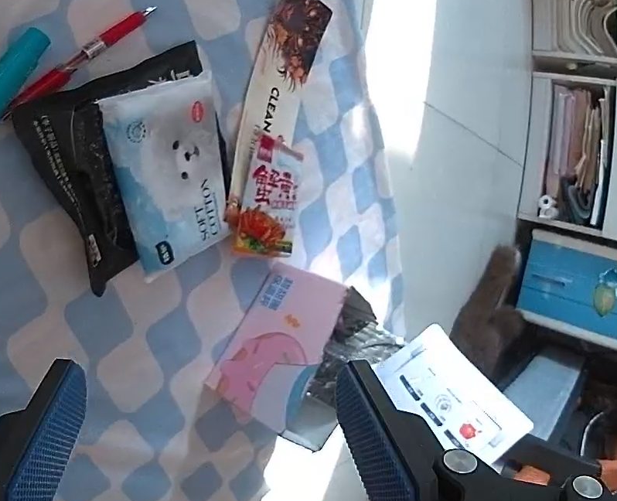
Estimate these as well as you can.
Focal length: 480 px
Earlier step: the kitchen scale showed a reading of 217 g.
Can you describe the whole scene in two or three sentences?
Several packets, a pink box and some writing tools lie on a blue and white patterned cloth. Beside the cloth is a pale floor with patches of bright sunlight, and shelves holding papers and a blue box stand on the right. The dark jaws of a gripper reach in from the bottom edge.
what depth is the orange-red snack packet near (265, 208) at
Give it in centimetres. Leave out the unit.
41.9
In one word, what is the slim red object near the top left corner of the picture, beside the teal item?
Pen
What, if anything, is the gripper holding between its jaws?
The gripper does not appear to be holding anything, as its jaws are wide apart.
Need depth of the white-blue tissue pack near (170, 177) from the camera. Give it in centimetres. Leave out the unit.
32.7
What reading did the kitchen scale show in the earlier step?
The kitchen scale showed 217 g.
